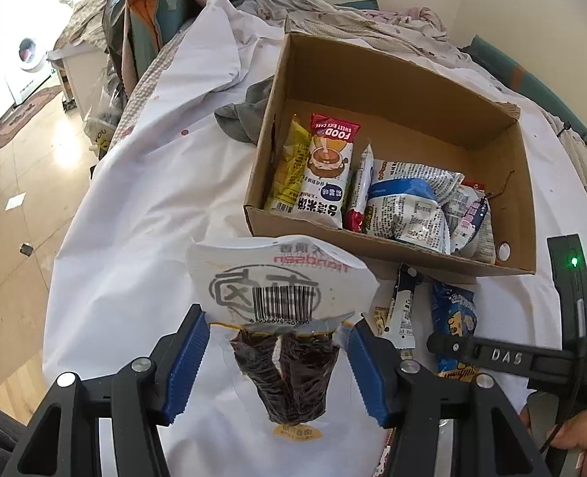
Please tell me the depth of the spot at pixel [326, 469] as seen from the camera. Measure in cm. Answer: 14.7 cm, roughly.
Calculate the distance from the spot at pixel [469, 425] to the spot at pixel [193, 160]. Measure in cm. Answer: About 33.0 cm apart.
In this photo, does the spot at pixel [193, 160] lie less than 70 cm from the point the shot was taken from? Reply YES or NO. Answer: YES
